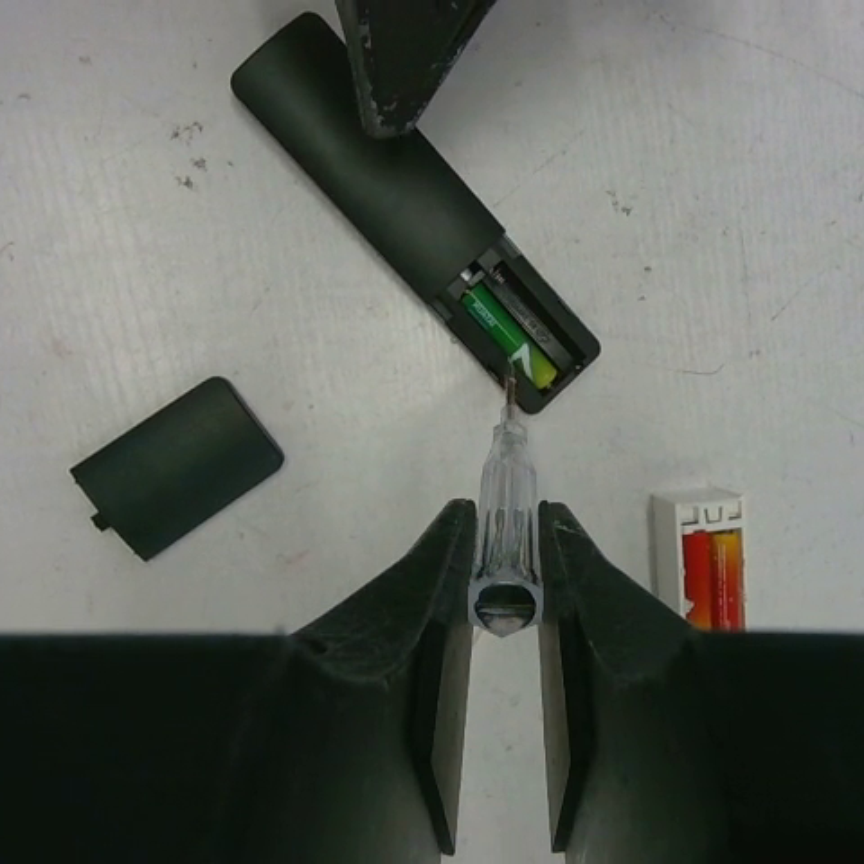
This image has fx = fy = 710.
[INFO] measured depth of the screwdriver: 4.6 inches
[INFO] measured depth of the black cover near (x=200, y=454): 9.1 inches
[INFO] length (the black cover near (x=200, y=454)): 2.3 inches
[INFO] the black cover near (x=200, y=454)_width: 1.5 inches
